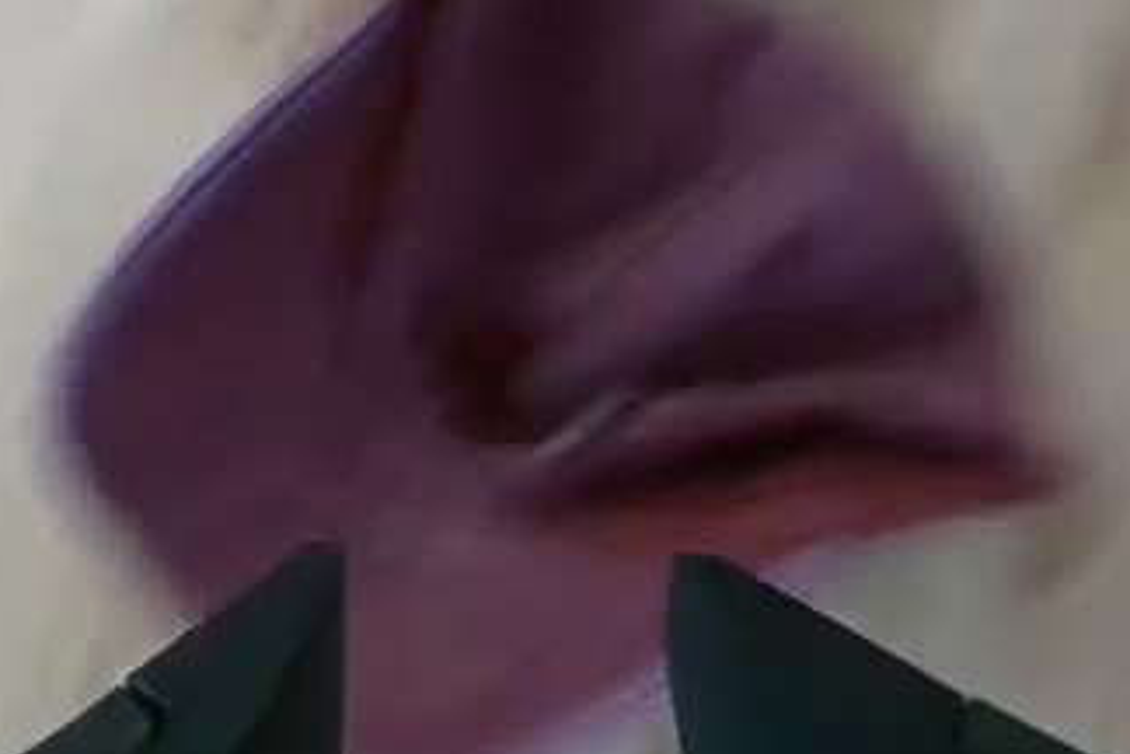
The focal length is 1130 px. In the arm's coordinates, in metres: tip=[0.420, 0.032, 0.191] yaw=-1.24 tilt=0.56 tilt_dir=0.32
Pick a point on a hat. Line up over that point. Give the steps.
Hat: at (524, 371)
Going straight down, the gripper lands at: (466, 636)
Offset right in the picture ≈ 0.015 m
Offset up in the picture ≈ 0.068 m
Picture right, in the arm's axes = (cos(yaw), sin(yaw)) = (cos(-1.24), sin(-1.24)) = (0.325, -0.946)
Picture up, in the arm's axes = (-sin(yaw), cos(yaw)) = (0.946, 0.325)
Move = offset right × picture right + offset up × picture up = 0.015 × (0.325, -0.946) + 0.068 × (0.946, 0.325) = (0.069, 0.008) m
Goal = tip + move = (0.420, 0.032) + (0.069, 0.008) = (0.489, 0.040) m
Distance to move = √(0.069² + 0.008²) = 0.069 m
Lined up to begin with (within 0.02 m)? 0.069 ≥ 0.02, so no
